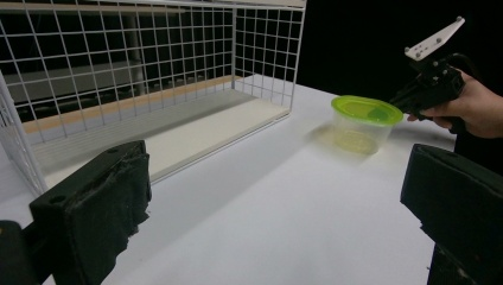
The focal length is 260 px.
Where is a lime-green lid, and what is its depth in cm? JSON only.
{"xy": [370, 111], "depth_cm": 40.2}
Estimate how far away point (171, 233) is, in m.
0.24
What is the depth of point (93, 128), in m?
0.37
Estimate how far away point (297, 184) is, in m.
0.32
